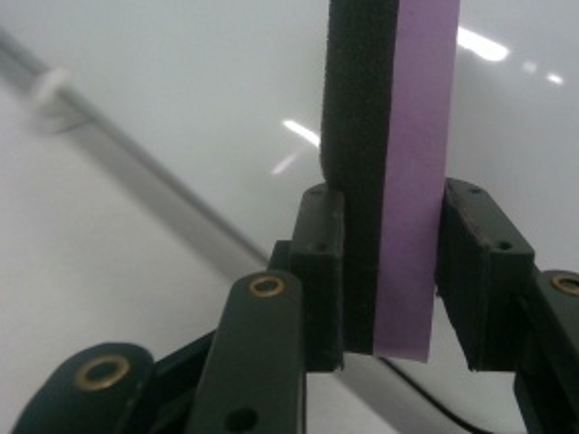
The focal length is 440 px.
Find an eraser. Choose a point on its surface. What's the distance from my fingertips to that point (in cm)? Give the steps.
Where the fingertips would meet: pixel (387, 217), depth ≈ 11.2 cm
Eraser: pixel (392, 140), depth ≈ 9.1 cm
Forward = object depth − fingertip depth = 9.1 − 11.2 = -2.1 cm
Right of the fingertips ≈ -0.1 cm
Down from the fingertips ≈ -1.7 cm
Total distance = √(forward² + right² + down²) = √((-2.1)² + (-0.1)² + (-1.7)²) = 2.7 cm
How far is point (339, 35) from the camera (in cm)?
9.0
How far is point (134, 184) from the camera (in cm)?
23.2
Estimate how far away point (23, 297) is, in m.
0.181
